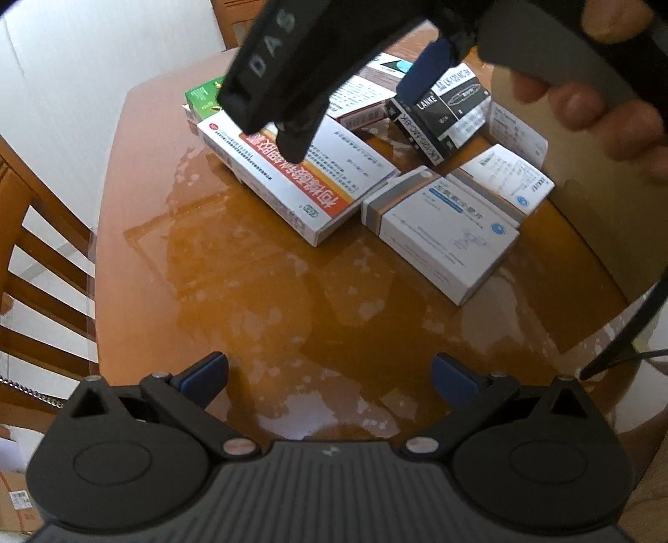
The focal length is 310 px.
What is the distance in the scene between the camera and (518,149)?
0.206 m

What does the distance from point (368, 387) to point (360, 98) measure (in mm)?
209

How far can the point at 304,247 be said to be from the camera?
183 mm

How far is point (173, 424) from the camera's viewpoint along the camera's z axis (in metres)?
0.068

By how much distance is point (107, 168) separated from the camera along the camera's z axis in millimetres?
257

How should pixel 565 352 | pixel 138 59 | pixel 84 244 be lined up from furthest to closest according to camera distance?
1. pixel 138 59
2. pixel 84 244
3. pixel 565 352

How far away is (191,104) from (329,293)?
209mm

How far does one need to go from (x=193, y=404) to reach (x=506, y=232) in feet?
0.569

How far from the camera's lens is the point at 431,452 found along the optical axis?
5.6cm

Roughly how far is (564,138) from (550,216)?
0.061 m

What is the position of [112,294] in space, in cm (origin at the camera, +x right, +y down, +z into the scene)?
(-15.0, 1.0, 17.6)

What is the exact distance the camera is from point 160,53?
70.0cm

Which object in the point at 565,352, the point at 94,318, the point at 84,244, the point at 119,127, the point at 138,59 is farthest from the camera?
the point at 138,59

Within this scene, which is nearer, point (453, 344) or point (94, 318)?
point (453, 344)

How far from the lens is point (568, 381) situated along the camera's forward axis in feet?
0.233

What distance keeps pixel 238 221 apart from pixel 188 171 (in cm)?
8.6

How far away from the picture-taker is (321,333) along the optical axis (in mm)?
156

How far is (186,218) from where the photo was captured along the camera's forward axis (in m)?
0.204

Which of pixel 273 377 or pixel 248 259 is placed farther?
pixel 248 259

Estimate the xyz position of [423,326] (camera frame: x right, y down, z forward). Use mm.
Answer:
(47, 24, 155)

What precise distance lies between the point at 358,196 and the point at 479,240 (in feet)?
0.239

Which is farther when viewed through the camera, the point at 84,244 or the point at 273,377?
the point at 84,244

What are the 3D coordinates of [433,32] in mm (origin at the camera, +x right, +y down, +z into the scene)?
(213, -517, 478)
